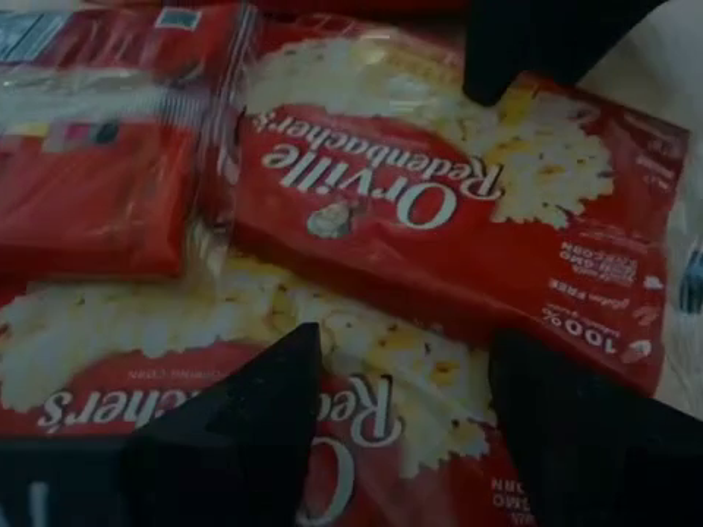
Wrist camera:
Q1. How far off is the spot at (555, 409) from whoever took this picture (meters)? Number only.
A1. 0.075

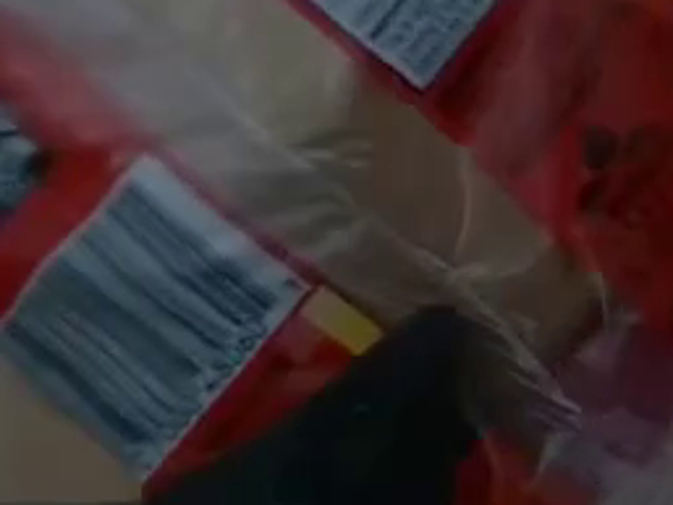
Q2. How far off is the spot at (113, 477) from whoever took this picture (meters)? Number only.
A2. 0.118

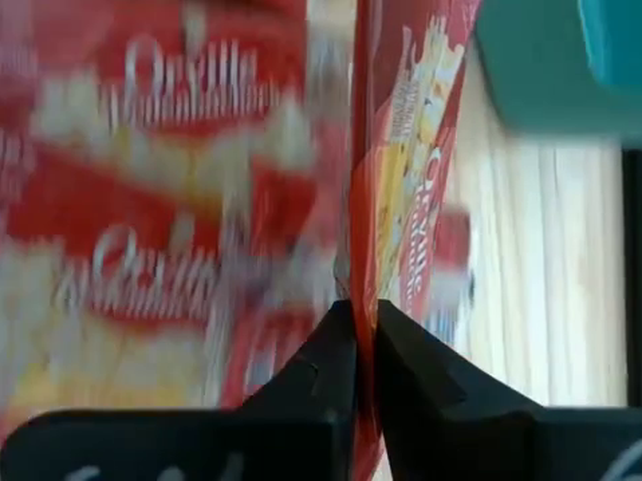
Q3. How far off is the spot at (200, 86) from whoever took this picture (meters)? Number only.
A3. 0.179

